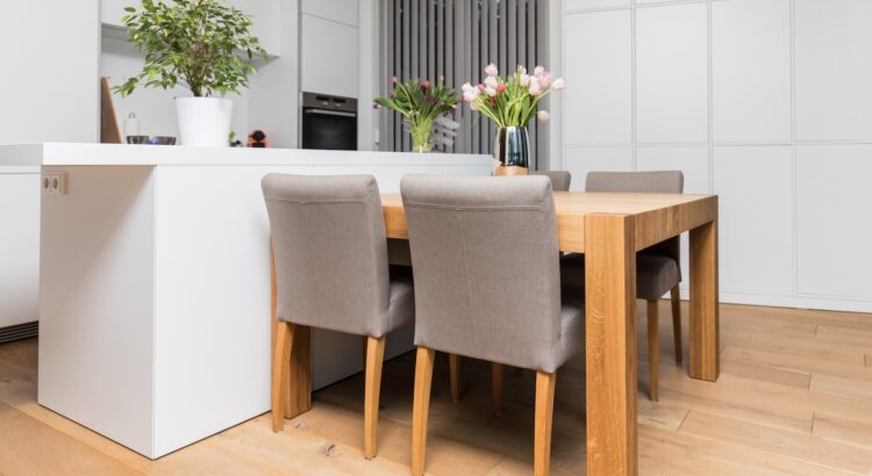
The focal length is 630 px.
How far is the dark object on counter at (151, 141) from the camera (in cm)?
198.5
